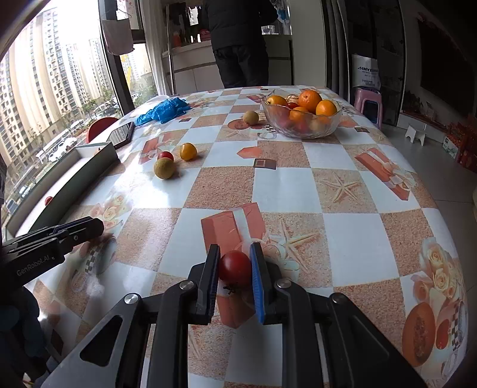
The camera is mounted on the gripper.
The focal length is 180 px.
Compared to 0.04 metres, is the dull yellow round fruit at column 164, row 167 wider? (yes/no) Answer: No
Can you tell how far the blue glove at column 169, row 109 is from the camera? I need it in m. Digits only. Answer: 0.376
